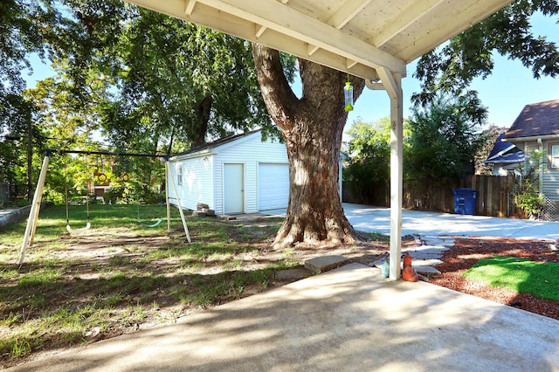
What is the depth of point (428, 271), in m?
3.566
